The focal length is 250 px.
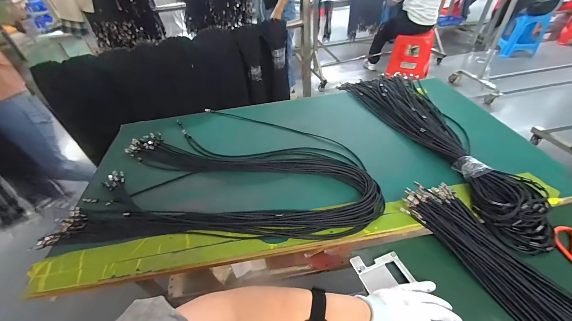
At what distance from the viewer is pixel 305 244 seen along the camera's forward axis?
0.52 meters

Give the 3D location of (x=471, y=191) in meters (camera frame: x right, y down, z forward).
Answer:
(0.405, 0.067, 0.543)

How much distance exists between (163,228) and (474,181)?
70.1 cm

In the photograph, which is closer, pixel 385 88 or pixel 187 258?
pixel 187 258

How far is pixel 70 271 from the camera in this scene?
50.3cm

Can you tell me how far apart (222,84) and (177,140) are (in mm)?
416

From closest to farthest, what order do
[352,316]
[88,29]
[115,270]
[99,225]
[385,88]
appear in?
1. [352,316]
2. [115,270]
3. [99,225]
4. [385,88]
5. [88,29]

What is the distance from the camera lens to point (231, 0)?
1529 mm

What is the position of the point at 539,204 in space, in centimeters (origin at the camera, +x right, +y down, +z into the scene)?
(49.4, 8.5, 48.3)

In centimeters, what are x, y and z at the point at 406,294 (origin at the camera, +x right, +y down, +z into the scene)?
(19.4, 21.7, 40.2)

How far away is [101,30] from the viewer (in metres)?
1.59

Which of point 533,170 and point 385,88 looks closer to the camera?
point 533,170

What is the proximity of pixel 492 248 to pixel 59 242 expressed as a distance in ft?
2.87

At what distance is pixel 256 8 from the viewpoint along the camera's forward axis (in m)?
1.72

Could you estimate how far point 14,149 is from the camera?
1.02 metres

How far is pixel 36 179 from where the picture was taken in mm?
1158

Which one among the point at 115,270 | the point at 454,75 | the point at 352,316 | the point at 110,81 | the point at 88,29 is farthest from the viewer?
the point at 454,75

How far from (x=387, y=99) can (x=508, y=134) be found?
33.3cm

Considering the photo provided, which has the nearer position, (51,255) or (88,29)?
(51,255)

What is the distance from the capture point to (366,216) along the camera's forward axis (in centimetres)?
53.3

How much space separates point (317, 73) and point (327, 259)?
2058 millimetres

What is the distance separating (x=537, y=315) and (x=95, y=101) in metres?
1.44

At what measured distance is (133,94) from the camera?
1140 mm
